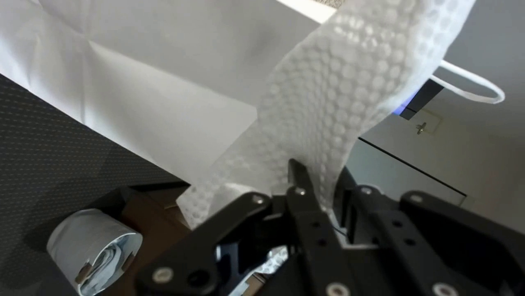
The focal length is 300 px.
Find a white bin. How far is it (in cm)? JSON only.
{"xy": [94, 250], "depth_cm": 144.1}
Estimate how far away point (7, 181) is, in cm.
119.8
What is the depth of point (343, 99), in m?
0.135
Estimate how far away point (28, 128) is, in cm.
115.6
